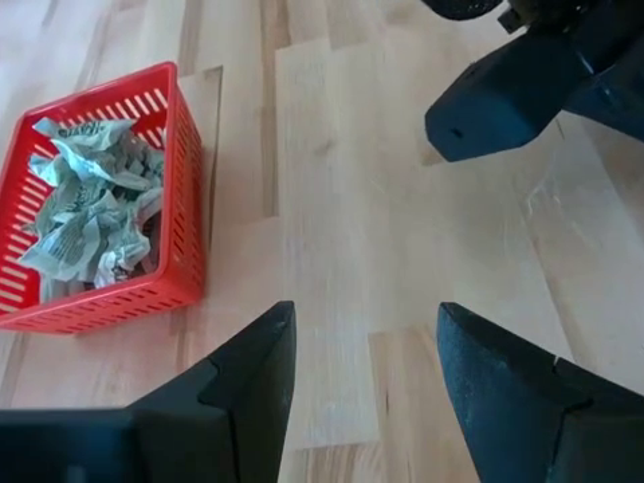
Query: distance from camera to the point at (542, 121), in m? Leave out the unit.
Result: 0.156
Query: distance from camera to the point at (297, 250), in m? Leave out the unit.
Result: 0.245
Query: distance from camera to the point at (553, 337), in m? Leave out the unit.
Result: 0.188
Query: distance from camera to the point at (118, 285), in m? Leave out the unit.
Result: 0.195
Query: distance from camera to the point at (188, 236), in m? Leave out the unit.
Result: 0.236
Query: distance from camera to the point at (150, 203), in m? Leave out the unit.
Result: 0.238
